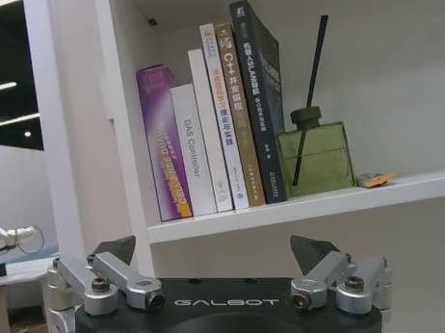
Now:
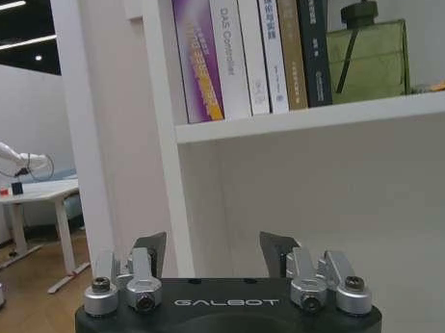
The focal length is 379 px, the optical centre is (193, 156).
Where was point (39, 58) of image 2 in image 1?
[28, 134]
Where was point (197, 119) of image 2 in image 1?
[169, 217]
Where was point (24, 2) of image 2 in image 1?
[15, 83]
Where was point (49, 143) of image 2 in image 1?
[37, 219]
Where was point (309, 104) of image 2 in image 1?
[266, 200]
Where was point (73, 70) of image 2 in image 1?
[58, 167]
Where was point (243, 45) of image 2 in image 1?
[205, 151]
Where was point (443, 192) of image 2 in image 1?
[405, 267]
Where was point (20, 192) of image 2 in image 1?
[5, 274]
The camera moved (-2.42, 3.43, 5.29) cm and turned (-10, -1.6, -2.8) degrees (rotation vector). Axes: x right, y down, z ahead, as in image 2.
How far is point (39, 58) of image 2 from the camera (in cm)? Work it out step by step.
In image 1: (28, 134)
Lens distortion: small
Without the rotation = (28, 134) rotated by (10, 1.6, 2.8) degrees = (39, 59)
Disparity in y = 59 − 58 = 1 px, too small to triangulate
Depth by eye ≈ 642.3 cm
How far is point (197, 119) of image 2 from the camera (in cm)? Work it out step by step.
In image 1: (169, 217)
Lens distortion: small
Without the rotation = (169, 217) rotated by (10, 1.6, 2.8) degrees = (179, 149)
Disparity in y = 149 − 119 = 30 px
Pixels from centre = 149 − 156 = -7 px
Depth = (focal length × move down − pixels from centre × move ahead) ÷ disparity = (379 × 3.43 − (-7) × 5.29) ÷ 30 = (1299.97 − (-37.03)) ÷ 30 = 1337 ÷ 30 = 44.6 cm
